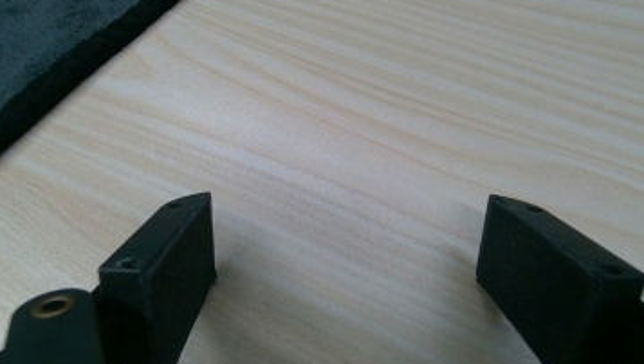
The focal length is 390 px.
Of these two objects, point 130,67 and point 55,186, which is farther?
point 130,67

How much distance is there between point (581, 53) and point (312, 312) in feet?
0.457

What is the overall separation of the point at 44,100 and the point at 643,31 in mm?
226

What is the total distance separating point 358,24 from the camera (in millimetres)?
158

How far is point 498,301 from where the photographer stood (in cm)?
9.5

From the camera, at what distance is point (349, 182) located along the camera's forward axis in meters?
0.120

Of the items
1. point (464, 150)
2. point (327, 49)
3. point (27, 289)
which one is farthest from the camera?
point (327, 49)

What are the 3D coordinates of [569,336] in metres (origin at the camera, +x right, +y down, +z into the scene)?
(0.039, 0.025, 0.063)

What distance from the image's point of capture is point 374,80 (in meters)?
0.142

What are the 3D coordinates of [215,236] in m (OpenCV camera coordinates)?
(-0.030, 0.016, 0.110)

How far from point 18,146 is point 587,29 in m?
0.212

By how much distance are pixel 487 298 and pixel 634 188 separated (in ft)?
0.200

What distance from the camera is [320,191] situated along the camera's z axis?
0.118m

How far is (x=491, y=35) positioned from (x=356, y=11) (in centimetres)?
5.4

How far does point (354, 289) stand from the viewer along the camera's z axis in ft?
0.339

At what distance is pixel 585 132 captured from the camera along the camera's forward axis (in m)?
0.132

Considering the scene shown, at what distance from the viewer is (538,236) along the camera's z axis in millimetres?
71

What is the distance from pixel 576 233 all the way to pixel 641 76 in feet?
0.368

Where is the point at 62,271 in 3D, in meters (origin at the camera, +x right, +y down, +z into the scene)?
(-0.071, 0.024, 0.103)

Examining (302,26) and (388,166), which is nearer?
(388,166)

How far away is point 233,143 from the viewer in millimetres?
127

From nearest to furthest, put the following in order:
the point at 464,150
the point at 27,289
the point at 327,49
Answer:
1. the point at 27,289
2. the point at 464,150
3. the point at 327,49
